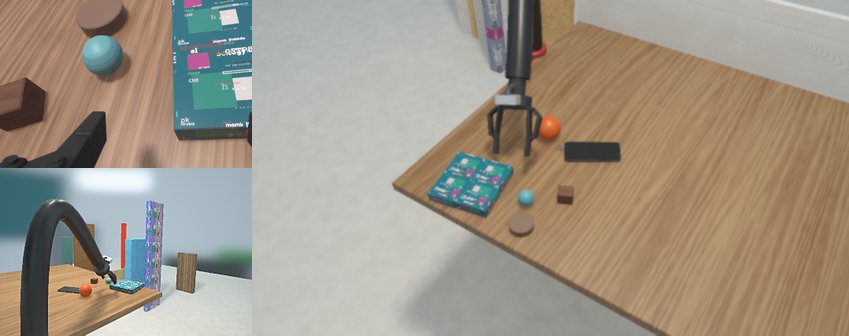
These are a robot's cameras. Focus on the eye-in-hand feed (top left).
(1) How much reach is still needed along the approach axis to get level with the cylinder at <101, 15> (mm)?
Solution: 143 mm more.
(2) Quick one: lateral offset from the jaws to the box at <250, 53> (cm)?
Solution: Maybe 6.2 cm to the right.
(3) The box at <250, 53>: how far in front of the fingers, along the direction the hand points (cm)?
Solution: 5.7 cm forward.
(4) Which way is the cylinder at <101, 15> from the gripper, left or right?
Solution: Looks like left.
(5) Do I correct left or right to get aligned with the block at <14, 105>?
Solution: That's left.
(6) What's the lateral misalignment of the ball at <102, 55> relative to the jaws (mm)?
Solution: Just about 61 mm to the left.
